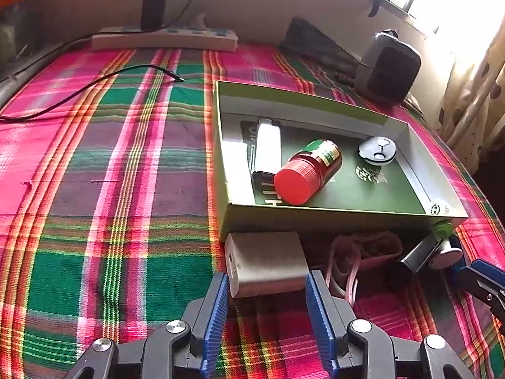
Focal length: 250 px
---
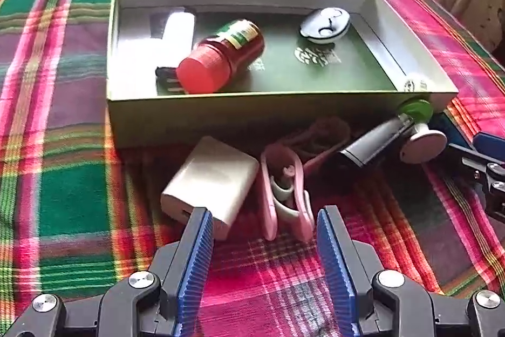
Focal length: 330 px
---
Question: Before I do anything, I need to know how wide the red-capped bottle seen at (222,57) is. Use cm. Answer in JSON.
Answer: {"result_cm": 2.9}

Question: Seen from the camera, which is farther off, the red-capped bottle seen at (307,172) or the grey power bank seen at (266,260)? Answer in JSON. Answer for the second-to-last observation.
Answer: {"result": "red-capped bottle"}

